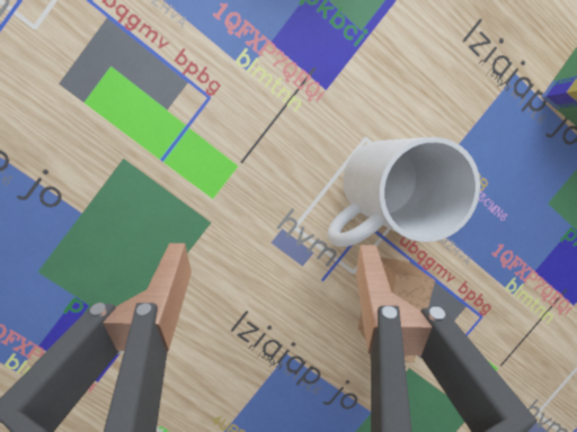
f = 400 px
Question: Tell me the distance from the camera to the mug at (413, 189). Reply in plain English.
Answer: That's 0.352 meters.

Question: distance camera the spot at (472, 223)
Reply in plain English.
Answer: 0.368 meters or so.

Question: Distance of the spot at (221, 101) from the lens? Reply in plain English.
Answer: The camera is 0.326 meters from the spot at (221, 101).

Question: So how far is the spot at (319, 188) from the mug at (413, 189)? Reply in plain English.
Answer: Roughly 0.084 meters in a straight line.

